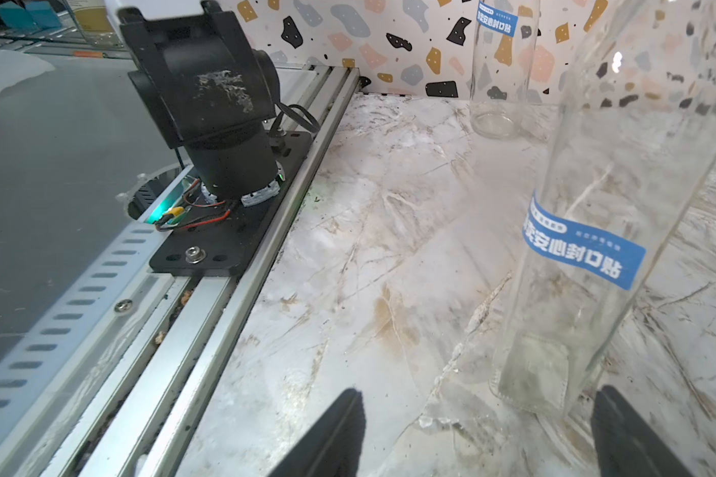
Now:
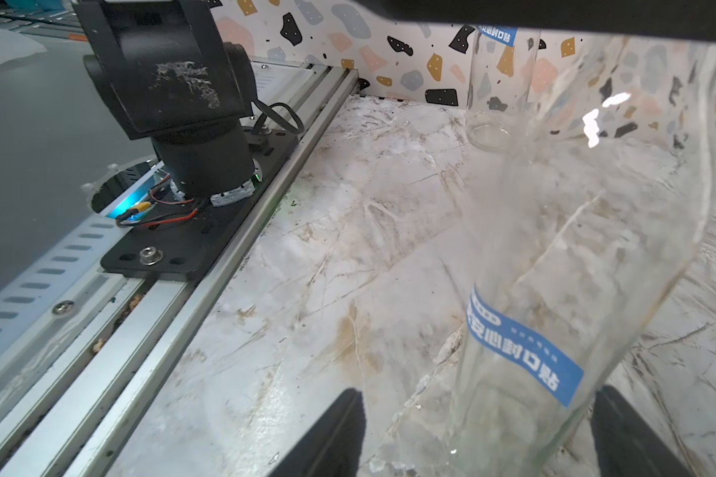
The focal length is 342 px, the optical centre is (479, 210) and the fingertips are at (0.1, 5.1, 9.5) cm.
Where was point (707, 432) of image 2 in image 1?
[714, 375]
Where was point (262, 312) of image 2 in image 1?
[304, 298]
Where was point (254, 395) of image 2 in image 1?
[308, 370]
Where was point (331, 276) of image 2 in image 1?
[362, 262]
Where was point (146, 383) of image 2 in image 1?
[209, 367]
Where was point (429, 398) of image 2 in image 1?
[465, 362]
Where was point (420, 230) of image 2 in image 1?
[438, 216]
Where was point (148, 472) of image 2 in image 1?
[225, 440]
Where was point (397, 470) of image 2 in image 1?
[444, 424]
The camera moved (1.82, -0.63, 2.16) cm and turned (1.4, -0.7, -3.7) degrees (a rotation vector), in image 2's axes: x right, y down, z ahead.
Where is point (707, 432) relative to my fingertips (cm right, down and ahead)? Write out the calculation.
In image 1: (714, 375)
Lens distortion: small, but non-square pixels can throw off triangulation
Estimated depth ≈ 23.0 cm
Right of the camera ≈ 15.4 cm
Down from the camera ≈ 13.9 cm
Offset = (right, down, depth) - fingertips = (15.4, 13.9, 23.0) - (0.1, 5.1, 9.5) = (15.3, 8.8, 13.5) cm
Would the fingertips close on that exact spot? no
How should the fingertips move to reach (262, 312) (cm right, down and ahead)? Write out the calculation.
In image 1: (304, 298)
Lens distortion: small
Corrected for the turn = (304, 298) rotated by (-1.4, 0.7, 3.7) degrees = (303, 295)
Shift in x = 303 - 262 = 41 px
Pixels from centre = 303 - 479 = -176 px
Depth = (focal length * move right - pixels from centre * move ahead) / shift = (342 * 1.82 - (-176) * 2.16) / 41 = (622.44 - (-380.16)) / 41 = 1002.6 / 41 = 24.5 cm
Right of the camera ≈ -15.6 cm
Down from the camera ≈ 6.8 cm
Offset = (right, down, depth) - fingertips = (-15.6, 6.8, 24.5) - (0.1, 5.1, 9.5) = (-15.7, 1.7, 15.0) cm
Would the fingertips close on that exact spot? no
